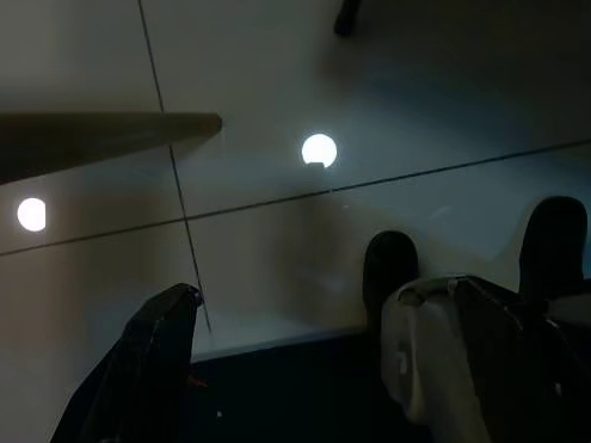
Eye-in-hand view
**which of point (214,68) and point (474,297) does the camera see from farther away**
Point (214,68)

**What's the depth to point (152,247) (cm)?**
69 cm

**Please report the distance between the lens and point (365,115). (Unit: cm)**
65 cm

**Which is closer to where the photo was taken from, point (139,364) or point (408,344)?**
Point (139,364)

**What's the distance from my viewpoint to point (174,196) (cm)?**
68 cm

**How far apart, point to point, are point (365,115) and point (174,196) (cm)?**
28 cm

